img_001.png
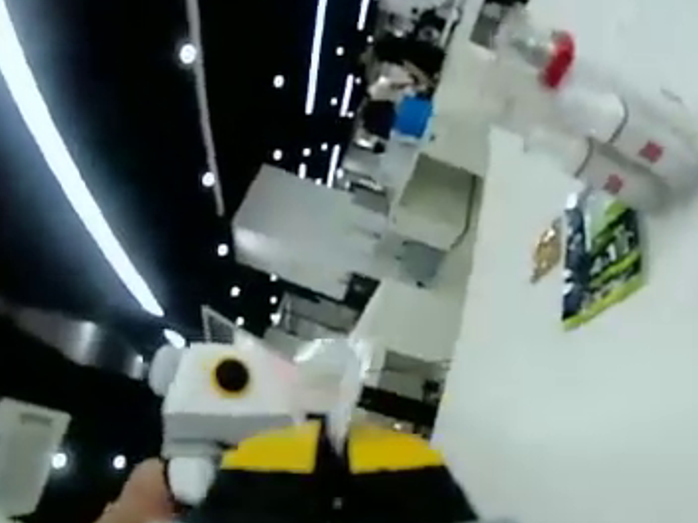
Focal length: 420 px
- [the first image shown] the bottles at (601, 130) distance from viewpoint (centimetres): 21.1
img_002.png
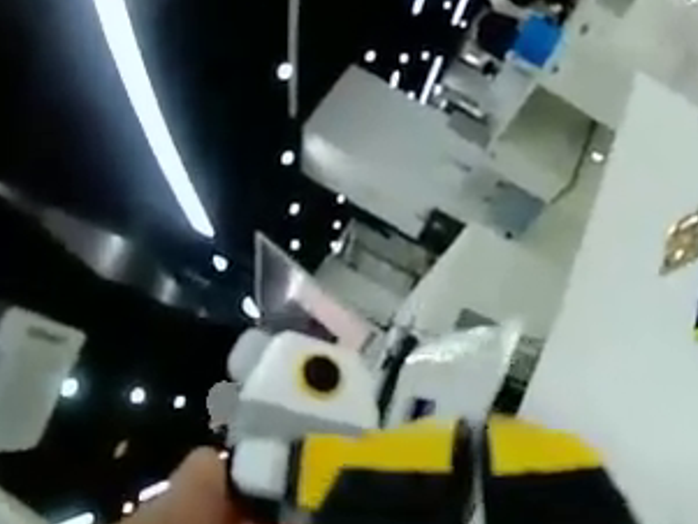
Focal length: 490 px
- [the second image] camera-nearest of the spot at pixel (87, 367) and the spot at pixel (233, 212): spot at pixel (87, 367)
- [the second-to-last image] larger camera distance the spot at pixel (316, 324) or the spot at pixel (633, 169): spot at pixel (316, 324)
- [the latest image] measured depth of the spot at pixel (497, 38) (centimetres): 336.1
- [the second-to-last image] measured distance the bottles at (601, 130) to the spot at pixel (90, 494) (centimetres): 514.8
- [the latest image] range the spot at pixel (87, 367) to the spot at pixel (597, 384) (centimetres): 415.0
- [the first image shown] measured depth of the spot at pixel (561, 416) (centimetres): 29.3
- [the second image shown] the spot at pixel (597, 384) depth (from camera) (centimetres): 41.8
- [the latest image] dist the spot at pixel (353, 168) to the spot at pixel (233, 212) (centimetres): 136.6
